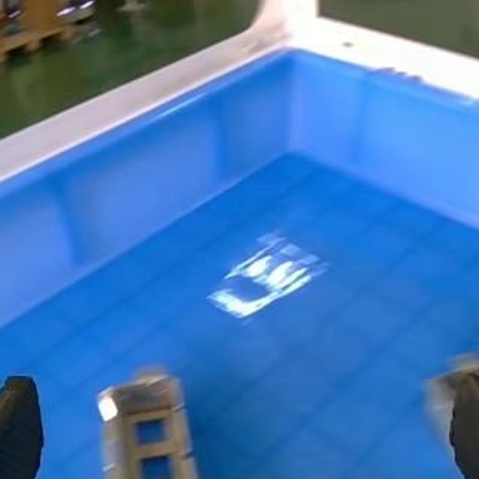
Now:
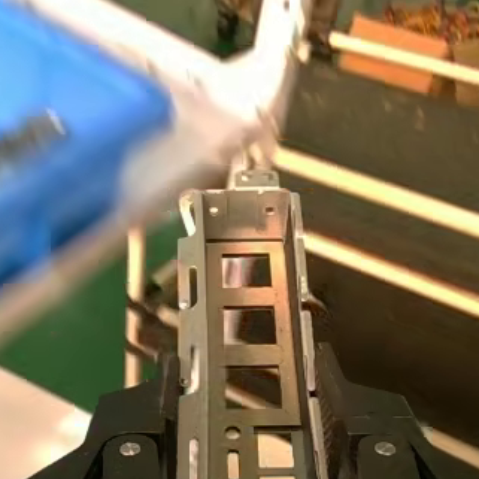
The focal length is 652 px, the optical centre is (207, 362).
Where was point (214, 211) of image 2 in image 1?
moved
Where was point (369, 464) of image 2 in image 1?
on the gripper
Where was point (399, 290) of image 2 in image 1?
out of view
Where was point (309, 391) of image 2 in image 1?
moved
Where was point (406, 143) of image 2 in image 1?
out of view
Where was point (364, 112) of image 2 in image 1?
out of view
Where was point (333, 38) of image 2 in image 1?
out of view
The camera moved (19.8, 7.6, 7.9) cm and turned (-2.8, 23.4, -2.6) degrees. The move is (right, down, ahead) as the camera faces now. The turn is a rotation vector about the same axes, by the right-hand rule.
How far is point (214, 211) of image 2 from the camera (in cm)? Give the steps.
Same point in image 1: it moved, so can't triangulate
Depth by eye ≈ 18.0 cm
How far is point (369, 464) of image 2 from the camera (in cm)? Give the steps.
Same point in image 1: it moves with the camera, so can't triangulate
Depth by eye ≈ 11.4 cm
